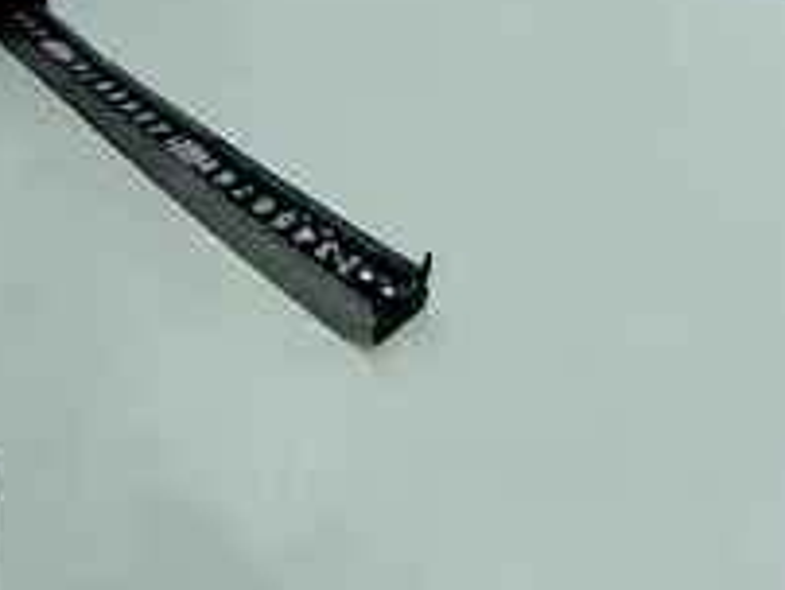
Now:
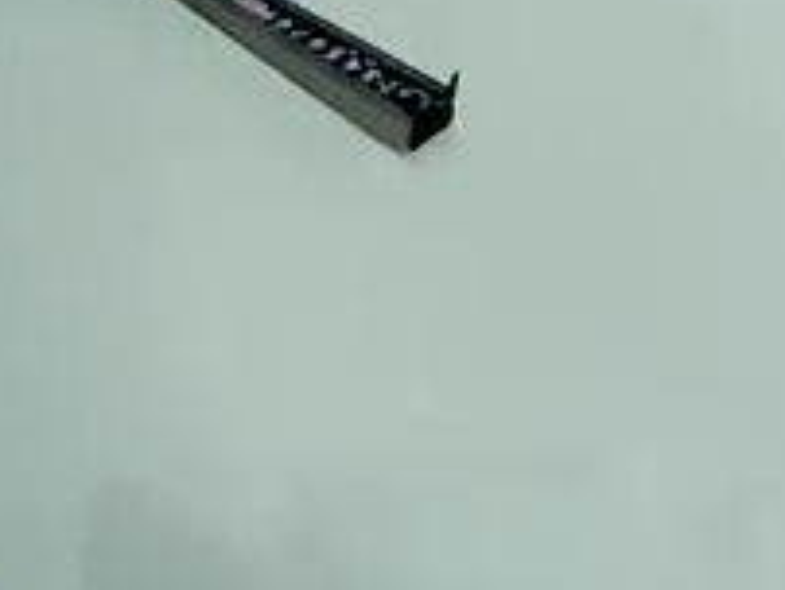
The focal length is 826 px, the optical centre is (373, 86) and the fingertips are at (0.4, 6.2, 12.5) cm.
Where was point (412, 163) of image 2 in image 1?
[375, 361]
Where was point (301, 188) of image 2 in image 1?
[240, 395]
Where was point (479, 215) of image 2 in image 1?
[450, 417]
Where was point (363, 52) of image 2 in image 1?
[317, 218]
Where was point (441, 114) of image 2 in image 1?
[409, 302]
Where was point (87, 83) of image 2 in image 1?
[1, 247]
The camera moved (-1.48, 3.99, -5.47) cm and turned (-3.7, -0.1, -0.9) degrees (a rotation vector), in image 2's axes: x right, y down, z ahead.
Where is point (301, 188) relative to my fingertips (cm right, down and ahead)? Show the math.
Match in image 1: (240, 395)
Lens distortion: too large to triangulate
Depth ~ 29.4 cm
Right of the camera = (x - centre x) * depth / focal length = (301 - 373) * 29.4 / 826 = -2.6 cm
Down from the camera = (y - centre y) * depth / focal length = (188 - 86) * 29.4 / 826 = 3.6 cm
Offset = (right, down, depth) - fingertips = (-2.6, 3.6, 29.4) - (0.4, 6.2, 12.5) = (-3.0, -2.6, 16.9) cm
Is that point where the fingertips would close? no
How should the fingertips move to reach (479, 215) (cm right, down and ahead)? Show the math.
Match in image 1: (450, 417)
Lens distortion: too large to triangulate
Depth ~ 28.9 cm
Right of the camera = (x - centre x) * depth / focal length = (479 - 373) * 28.9 / 826 = 3.7 cm
Down from the camera = (y - centre y) * depth / focal length = (215 - 86) * 28.9 / 826 = 4.5 cm
Offset = (right, down, depth) - fingertips = (3.7, 4.5, 28.9) - (0.4, 6.2, 12.5) = (3.3, -1.7, 16.4) cm
Is that point where the fingertips would close? no
